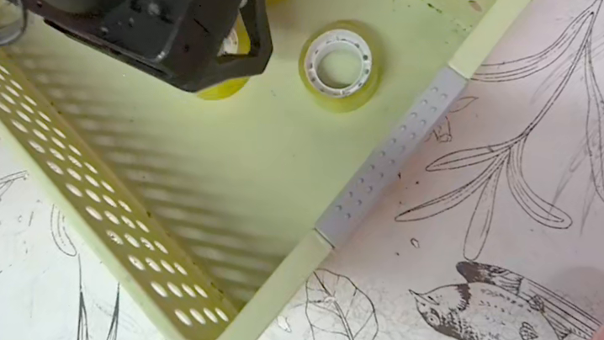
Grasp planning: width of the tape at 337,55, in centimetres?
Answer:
4.0 centimetres
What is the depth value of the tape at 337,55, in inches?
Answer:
12.5 inches
